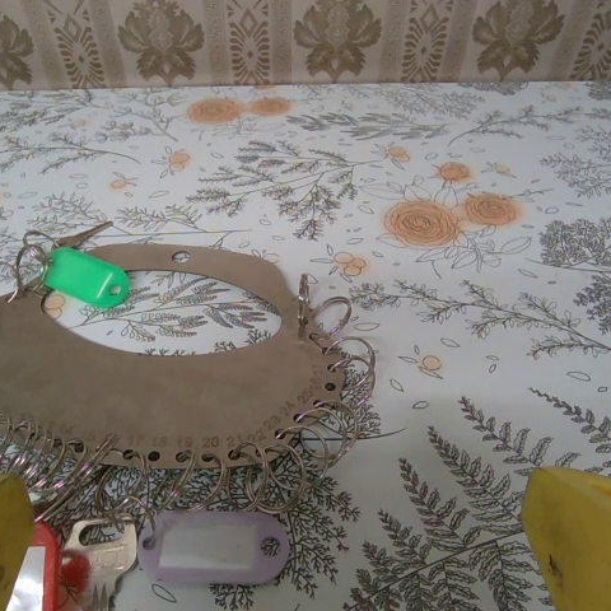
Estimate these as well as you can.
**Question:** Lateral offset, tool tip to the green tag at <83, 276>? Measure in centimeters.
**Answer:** 8.9 cm left

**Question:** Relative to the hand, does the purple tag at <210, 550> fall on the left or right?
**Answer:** left

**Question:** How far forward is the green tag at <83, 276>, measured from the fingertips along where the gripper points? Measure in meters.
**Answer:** roughly 0.150 m

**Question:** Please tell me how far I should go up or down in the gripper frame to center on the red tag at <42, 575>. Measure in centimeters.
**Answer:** 7.0 cm down

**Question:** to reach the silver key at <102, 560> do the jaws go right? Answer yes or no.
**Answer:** no

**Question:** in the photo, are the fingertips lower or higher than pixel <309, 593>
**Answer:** higher

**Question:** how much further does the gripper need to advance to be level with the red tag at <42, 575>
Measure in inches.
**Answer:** roughly 1.4 in

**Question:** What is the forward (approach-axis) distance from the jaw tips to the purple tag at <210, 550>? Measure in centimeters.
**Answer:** roughly 4.3 cm

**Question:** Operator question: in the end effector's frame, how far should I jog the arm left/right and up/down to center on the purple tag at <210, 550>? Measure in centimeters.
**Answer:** 2.1 cm left and 6.9 cm down

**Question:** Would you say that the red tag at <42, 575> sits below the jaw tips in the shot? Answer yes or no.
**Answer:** yes

